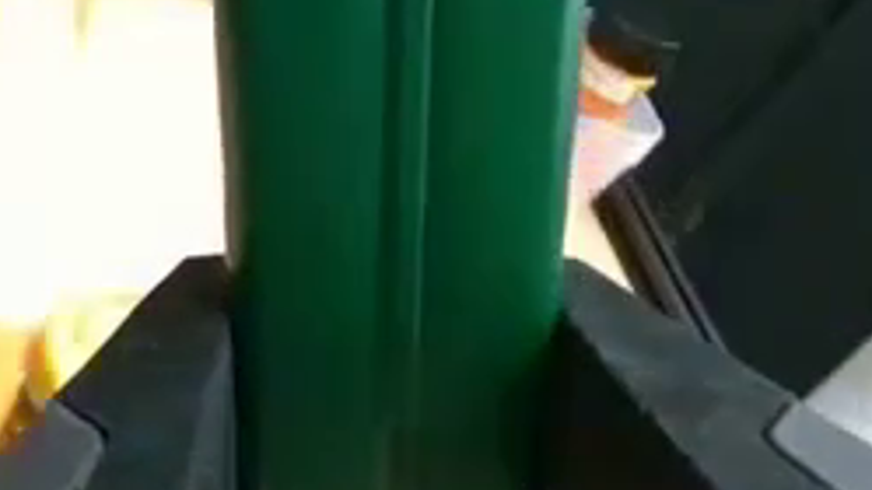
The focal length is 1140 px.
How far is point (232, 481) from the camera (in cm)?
9.5
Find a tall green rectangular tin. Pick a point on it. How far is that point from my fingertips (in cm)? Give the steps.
Where the fingertips would meet: pixel (389, 305), depth: about 10.9 cm
Tall green rectangular tin: pixel (418, 71), depth: about 8.5 cm
Ahead = object depth - fingertip depth = 8.5 - 10.9 = -2.4 cm
Right of the fingertips: about 0.0 cm
Down from the fingertips: about -2.1 cm
Total distance = sqrt(ahead^2 + right^2 + down^2) = sqrt((-2.4)^2 + 0.0^2 + (-2.1)^2) = 3.2 cm
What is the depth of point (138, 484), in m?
0.066
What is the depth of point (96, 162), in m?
0.499
